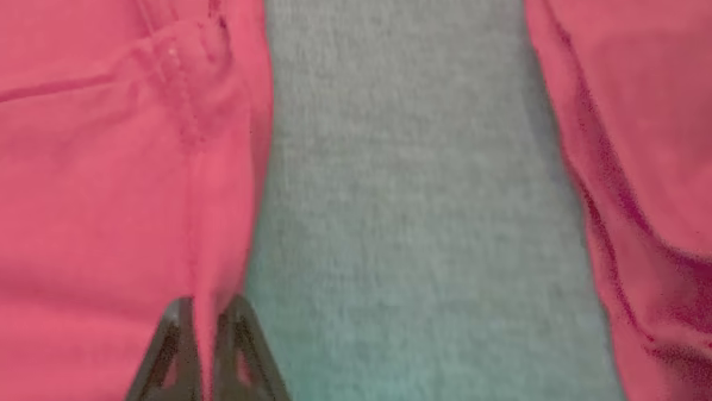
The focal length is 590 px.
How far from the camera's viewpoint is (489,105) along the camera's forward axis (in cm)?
16.0

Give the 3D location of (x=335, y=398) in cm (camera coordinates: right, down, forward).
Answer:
(-0.4, 3.7, 11.1)

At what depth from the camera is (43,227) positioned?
108mm

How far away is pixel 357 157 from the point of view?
142 mm

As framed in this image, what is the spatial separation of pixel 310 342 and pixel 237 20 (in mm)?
85

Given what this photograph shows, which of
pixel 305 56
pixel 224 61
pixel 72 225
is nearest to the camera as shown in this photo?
pixel 72 225

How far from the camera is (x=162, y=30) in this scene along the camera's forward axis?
14.0 cm

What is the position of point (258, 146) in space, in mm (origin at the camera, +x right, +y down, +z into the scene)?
(-21, -12, 129)

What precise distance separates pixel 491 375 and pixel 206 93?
0.082 m

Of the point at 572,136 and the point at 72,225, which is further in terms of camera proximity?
the point at 572,136

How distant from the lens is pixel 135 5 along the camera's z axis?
148 millimetres

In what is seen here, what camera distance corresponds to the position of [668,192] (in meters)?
0.134

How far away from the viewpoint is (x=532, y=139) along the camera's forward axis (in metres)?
0.157

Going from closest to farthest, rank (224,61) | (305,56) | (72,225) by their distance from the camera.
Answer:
(72,225)
(224,61)
(305,56)

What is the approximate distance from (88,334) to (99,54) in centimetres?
7.4

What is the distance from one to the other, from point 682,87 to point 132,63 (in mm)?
118

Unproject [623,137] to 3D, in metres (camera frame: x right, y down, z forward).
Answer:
(0.053, -0.012, 0.140)

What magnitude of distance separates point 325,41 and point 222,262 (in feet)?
0.259

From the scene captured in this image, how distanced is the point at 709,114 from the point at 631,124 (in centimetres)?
1.5

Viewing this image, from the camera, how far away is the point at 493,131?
15.5 cm

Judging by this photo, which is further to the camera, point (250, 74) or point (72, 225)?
point (250, 74)

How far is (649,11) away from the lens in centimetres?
15.4
